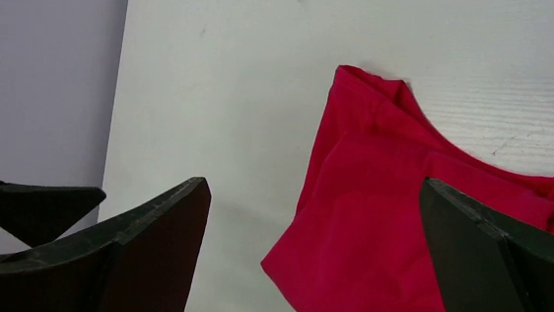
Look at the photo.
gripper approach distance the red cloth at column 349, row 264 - 5 cm
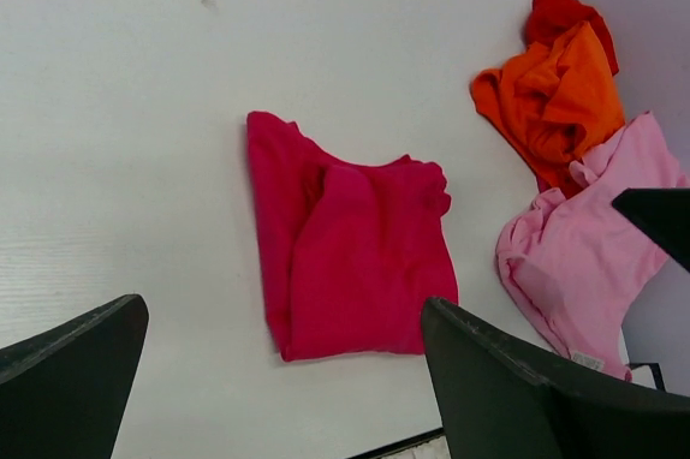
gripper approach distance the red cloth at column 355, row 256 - 19 cm
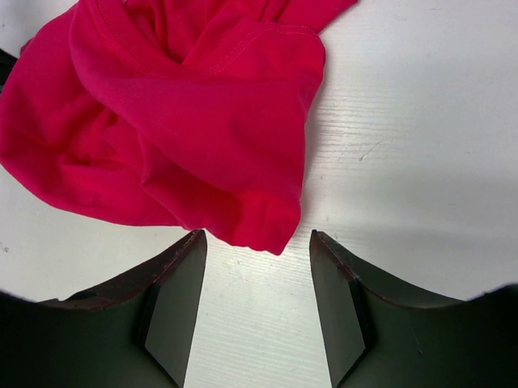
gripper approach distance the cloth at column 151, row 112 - 9 cm
